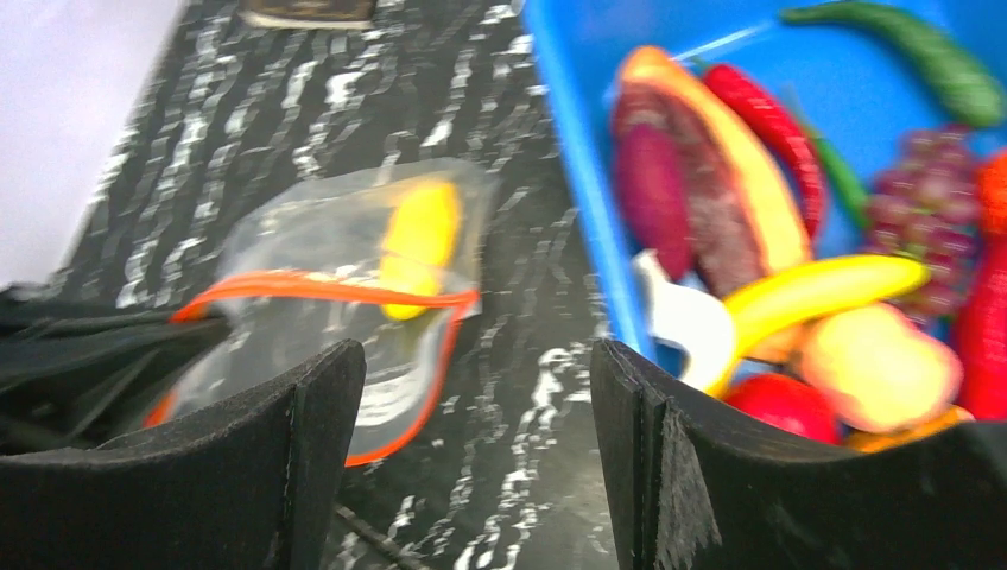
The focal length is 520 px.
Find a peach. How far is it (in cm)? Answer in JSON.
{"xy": [882, 371], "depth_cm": 29.3}
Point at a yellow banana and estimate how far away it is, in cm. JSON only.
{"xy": [424, 222], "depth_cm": 41.2}
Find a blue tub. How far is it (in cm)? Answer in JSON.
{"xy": [868, 100], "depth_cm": 37.3}
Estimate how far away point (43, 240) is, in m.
0.603
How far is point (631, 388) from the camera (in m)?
0.104
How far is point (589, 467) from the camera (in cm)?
40.1
